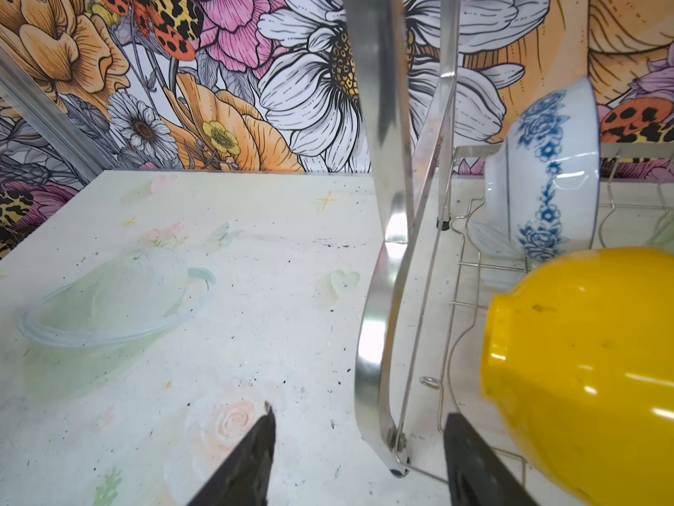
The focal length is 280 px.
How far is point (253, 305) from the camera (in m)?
0.314
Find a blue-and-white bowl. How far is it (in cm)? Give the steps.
Pixel: (545, 176)
Endpoints: (494, 154), (599, 180)
Span in the image = √((599 - 494)² + (180 - 154)²) = 108 px
True span ≈ 6.5 cm
Depth = focal length × true span / span in the image = 280 × 6.5 / 108 = 16.9 cm
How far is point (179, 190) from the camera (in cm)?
48.3
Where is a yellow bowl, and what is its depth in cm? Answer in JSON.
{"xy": [598, 371], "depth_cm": 9.6}
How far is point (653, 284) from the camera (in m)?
0.100
